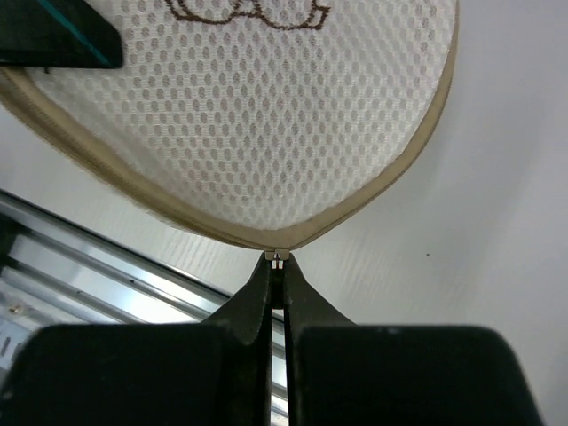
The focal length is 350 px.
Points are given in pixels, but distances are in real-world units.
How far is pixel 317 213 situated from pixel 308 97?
45 millimetres

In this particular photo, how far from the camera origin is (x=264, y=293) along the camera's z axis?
99 mm

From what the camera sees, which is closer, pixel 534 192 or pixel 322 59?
pixel 322 59

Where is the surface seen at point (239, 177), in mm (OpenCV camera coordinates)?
(-16, -14, 131)

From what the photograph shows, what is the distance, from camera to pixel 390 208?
10.84 inches

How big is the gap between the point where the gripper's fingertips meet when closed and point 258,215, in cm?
2.8

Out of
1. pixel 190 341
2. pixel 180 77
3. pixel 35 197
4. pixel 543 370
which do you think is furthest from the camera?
pixel 35 197

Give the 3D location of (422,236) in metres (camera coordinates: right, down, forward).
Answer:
(0.110, 0.018, 0.274)

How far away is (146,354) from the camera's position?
33mm

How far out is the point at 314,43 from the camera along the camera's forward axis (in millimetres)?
127

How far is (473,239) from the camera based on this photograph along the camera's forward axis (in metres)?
0.271

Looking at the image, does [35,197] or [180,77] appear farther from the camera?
[35,197]

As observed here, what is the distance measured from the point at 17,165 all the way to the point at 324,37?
0.976ft

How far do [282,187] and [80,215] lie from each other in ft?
0.766

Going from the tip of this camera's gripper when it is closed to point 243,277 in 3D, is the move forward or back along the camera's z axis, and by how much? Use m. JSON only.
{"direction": "forward", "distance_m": 0.133}

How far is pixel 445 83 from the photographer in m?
0.136

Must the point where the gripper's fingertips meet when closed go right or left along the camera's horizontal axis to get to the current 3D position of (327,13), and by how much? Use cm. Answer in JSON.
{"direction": "right", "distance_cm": 1.8}

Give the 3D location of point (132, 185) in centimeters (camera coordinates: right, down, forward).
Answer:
(-5.0, -1.0, 11.5)

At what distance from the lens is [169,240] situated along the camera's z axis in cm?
28.7

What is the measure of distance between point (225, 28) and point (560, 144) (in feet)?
0.916

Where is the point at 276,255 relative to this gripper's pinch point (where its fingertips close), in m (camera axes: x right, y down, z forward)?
(0.000, -0.005, -0.020)

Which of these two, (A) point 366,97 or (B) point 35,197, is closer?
(A) point 366,97

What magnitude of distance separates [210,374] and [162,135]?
0.105 m

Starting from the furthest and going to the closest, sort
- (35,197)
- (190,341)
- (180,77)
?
(35,197), (180,77), (190,341)

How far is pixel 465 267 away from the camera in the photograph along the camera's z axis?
0.890 ft

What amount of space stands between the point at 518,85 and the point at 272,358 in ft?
0.980

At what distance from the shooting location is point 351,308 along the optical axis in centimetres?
27.7
